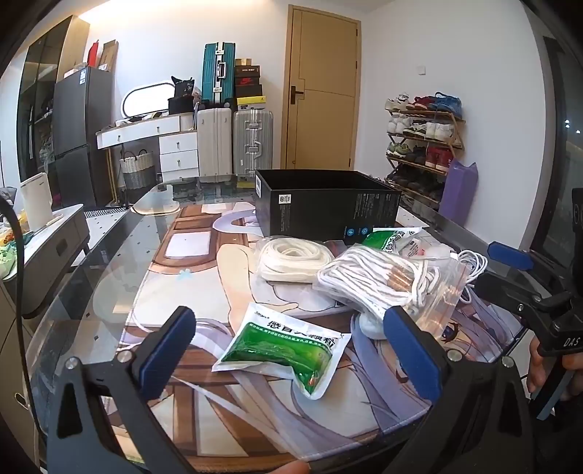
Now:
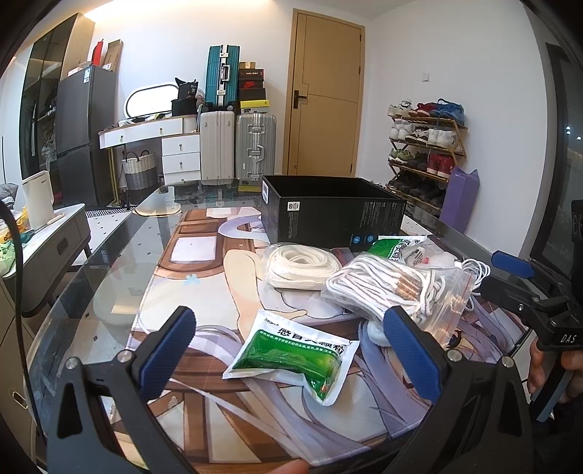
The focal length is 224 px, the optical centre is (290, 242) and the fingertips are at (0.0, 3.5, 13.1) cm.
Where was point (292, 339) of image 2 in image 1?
[282, 331]
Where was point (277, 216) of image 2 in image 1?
[269, 209]
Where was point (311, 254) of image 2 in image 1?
[303, 247]
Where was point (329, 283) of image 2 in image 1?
[320, 275]
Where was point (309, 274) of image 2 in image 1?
[301, 266]
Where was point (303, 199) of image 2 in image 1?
[294, 192]
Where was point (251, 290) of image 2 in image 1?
[243, 283]
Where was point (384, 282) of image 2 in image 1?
[375, 273]
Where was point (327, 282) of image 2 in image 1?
[318, 274]
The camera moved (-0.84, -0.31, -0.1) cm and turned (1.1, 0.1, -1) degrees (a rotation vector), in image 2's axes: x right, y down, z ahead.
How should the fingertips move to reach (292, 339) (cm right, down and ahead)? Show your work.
Same point in image 1: (282, 331)
Lens distortion: too large to triangulate
Depth by eye ≈ 14.5 cm
Right of the camera ≈ 0.2 cm
Down from the camera ≈ 6.7 cm
From the fingertips = (right, down, depth) − fingertips = (0.2, 6.7, 14.5) − (0.0, 3.5, 13.1) = (0.2, 3.2, 1.4) cm
Between the fingers? no
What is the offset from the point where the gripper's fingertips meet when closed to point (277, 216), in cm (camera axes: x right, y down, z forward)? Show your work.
Same point in image 1: (269, 209)
Lens distortion: small
Without the rotation = (269, 209) rotated by (-1.1, -0.1, 1) degrees = (269, 213)
Parallax in x = 269 − 277 = -8 px, too small to triangulate
Depth by eye ≈ 22.9 cm
Right of the camera = (x − centre x) × depth / focal length = (277 − 290) × 22.9 / 224 = -1.3 cm
Down from the camera = (y − centre y) × depth / focal length = (216 − 242) × 22.9 / 224 = -2.7 cm
From the fingertips = (right, down, depth) − fingertips = (-1.3, -2.7, 22.9) − (0.0, 3.5, 13.1) = (-1.3, -6.2, 9.8) cm
Between the fingers? no
